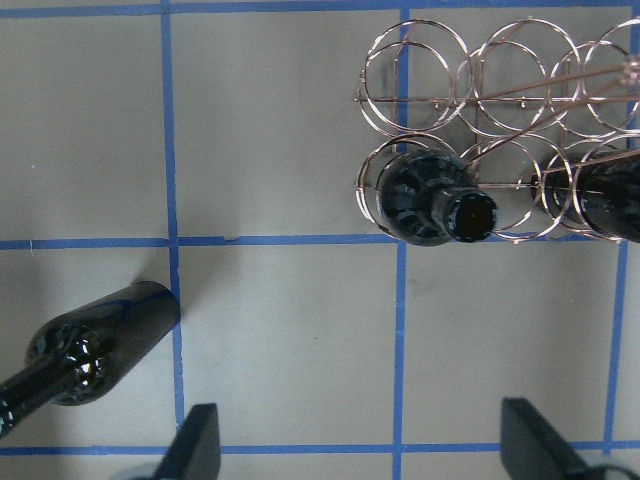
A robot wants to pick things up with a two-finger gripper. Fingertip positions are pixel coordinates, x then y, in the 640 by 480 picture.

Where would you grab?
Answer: [[567, 66], [571, 95]]

